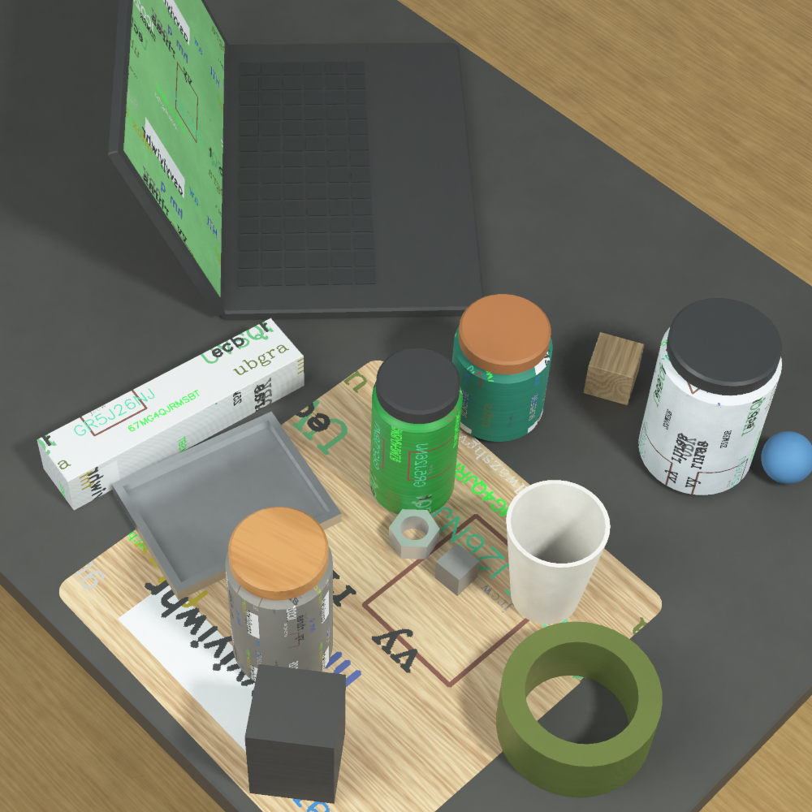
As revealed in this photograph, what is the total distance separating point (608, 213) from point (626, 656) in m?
0.456

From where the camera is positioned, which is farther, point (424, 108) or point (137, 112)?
point (424, 108)

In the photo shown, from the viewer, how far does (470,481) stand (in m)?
1.337

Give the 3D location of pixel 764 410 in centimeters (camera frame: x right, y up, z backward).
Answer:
(25.7, -0.3, -126.9)

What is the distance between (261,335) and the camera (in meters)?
1.365

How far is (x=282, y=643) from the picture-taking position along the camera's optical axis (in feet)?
3.839

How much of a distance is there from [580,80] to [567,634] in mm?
1778

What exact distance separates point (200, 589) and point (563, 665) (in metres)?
0.265

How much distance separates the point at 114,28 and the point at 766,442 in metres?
0.719

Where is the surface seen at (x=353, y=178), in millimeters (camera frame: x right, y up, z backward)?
(-45, 194, -1505)

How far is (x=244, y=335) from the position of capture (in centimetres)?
136.4

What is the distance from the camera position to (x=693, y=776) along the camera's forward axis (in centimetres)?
119.8

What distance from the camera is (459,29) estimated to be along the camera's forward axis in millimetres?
2904

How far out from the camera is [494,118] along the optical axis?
1.572 meters

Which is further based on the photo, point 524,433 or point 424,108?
point 424,108

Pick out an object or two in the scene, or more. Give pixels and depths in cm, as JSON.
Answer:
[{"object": "tray", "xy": [216, 497], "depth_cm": 131.7}]

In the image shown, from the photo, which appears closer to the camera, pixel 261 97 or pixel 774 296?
pixel 774 296

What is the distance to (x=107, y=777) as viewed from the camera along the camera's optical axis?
2095mm
